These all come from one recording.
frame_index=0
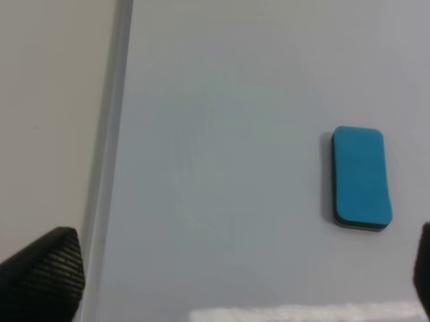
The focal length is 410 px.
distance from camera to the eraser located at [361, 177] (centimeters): 41.1
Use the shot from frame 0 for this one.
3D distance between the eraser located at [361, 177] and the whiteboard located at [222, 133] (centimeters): 15.3
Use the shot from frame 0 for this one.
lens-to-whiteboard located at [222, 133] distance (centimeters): 46.0
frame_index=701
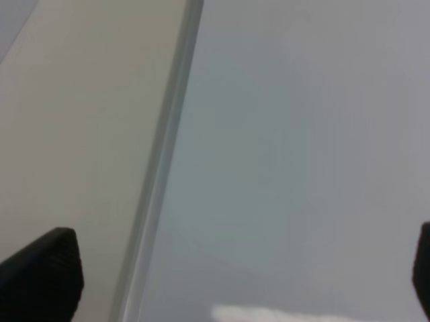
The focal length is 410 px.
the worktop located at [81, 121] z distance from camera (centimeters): 48.6
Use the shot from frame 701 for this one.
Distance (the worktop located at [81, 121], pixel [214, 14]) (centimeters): 22.3
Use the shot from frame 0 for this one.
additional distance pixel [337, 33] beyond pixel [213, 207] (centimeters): 10.0
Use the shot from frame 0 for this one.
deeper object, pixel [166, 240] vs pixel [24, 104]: pixel [24, 104]
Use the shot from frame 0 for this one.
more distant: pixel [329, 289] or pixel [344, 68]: pixel [344, 68]
